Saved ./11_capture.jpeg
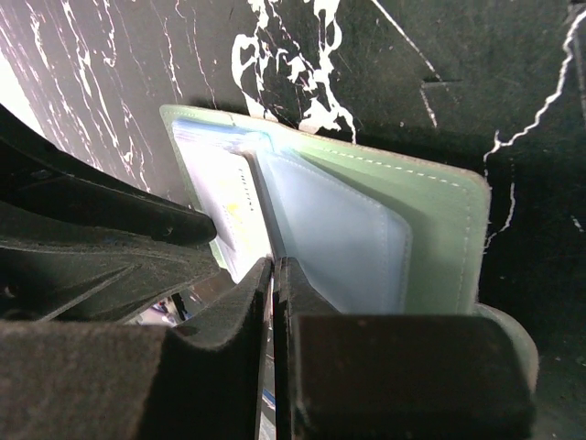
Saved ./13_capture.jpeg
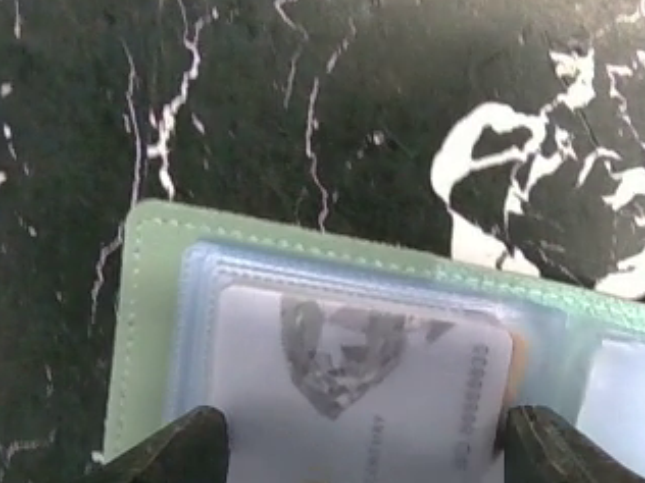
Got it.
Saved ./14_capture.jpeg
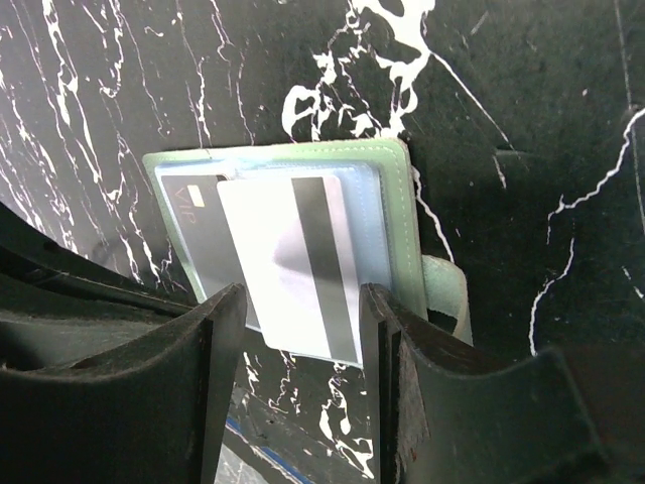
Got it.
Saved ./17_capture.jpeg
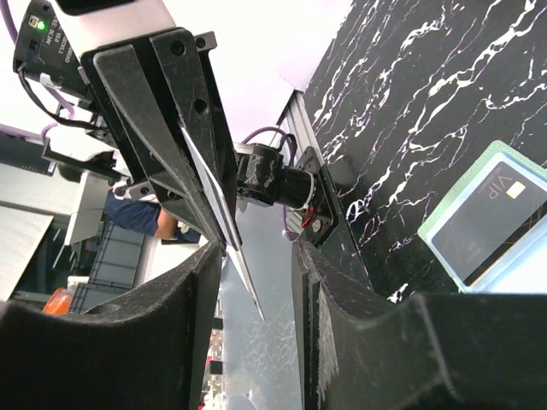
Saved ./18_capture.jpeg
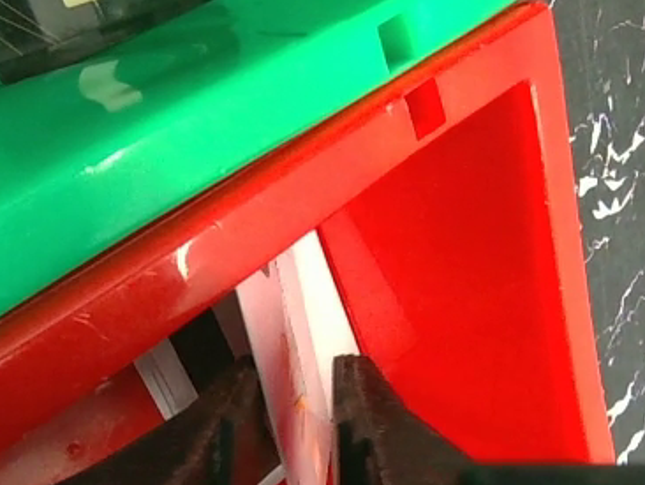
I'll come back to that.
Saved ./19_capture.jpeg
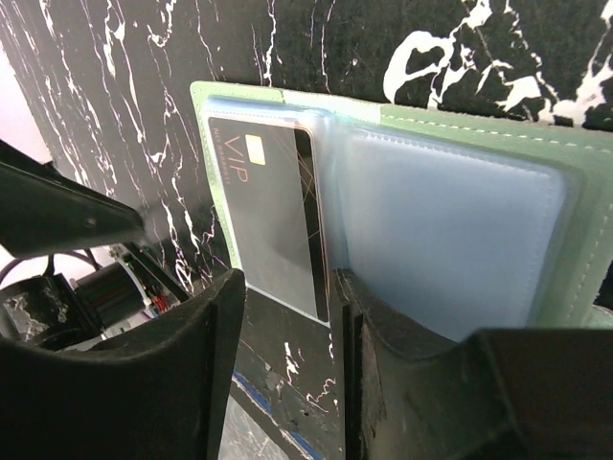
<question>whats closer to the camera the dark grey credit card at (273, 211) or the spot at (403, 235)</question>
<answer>spot at (403, 235)</answer>
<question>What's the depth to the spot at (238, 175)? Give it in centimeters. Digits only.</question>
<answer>15.6</answer>
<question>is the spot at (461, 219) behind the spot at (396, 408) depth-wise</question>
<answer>yes</answer>
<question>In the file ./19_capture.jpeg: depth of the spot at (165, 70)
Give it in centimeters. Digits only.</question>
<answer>19.0</answer>
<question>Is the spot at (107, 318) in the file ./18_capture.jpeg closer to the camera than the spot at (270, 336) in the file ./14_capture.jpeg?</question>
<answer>yes</answer>
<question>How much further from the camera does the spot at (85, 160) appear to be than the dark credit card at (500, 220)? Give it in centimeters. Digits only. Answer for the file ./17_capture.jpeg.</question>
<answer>25.5</answer>
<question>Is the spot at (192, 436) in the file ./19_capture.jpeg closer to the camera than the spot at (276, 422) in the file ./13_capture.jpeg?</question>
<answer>yes</answer>
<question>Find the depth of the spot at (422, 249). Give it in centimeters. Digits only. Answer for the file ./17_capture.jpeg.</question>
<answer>31.5</answer>
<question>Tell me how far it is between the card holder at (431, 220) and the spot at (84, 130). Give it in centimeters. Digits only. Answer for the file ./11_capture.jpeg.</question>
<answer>37.2</answer>
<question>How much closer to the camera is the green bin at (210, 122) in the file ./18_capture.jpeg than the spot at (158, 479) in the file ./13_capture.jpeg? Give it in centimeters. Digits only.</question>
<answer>2.5</answer>
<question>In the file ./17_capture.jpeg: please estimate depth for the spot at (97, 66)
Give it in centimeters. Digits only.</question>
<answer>16.9</answer>
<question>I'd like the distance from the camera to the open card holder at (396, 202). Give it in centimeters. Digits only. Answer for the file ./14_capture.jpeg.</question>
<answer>12.9</answer>
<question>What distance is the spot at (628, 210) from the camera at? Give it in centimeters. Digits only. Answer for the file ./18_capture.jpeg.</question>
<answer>31.1</answer>
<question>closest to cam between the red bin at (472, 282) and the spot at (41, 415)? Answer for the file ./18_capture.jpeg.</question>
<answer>spot at (41, 415)</answer>
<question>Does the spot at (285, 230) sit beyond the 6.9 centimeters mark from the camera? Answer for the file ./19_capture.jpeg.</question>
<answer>yes</answer>
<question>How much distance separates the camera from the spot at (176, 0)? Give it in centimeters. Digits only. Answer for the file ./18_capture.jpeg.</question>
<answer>15.2</answer>
